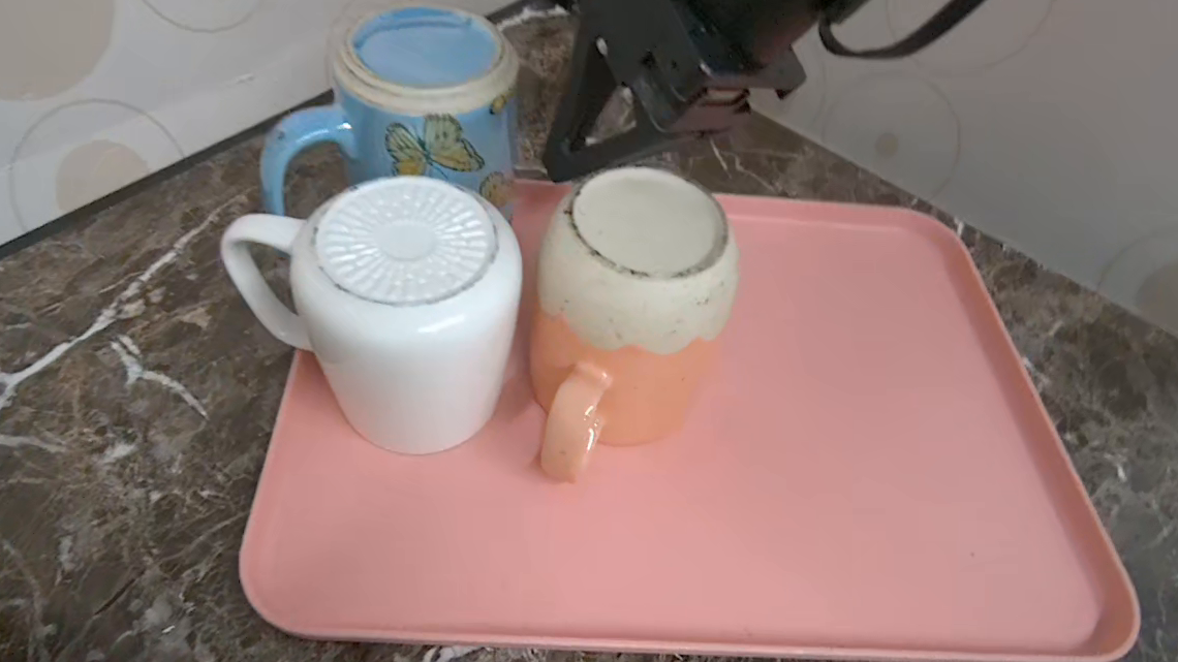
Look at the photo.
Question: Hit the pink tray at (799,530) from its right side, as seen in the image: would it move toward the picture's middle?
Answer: yes

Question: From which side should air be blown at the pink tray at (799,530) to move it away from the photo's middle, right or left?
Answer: left

